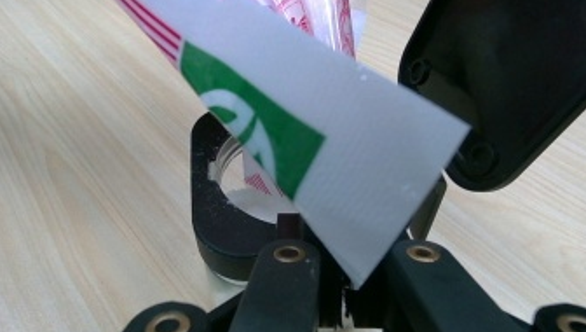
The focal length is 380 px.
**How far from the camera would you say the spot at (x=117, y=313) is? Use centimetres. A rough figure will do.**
approximately 18 cm

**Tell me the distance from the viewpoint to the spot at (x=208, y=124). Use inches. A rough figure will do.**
approximately 6 in

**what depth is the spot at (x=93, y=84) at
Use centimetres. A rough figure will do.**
approximately 30 cm

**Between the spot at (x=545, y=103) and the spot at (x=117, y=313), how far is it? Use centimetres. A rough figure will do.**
approximately 19 cm

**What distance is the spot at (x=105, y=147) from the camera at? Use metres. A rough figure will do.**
approximately 0.25 m

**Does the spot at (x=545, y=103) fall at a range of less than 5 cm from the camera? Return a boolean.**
false

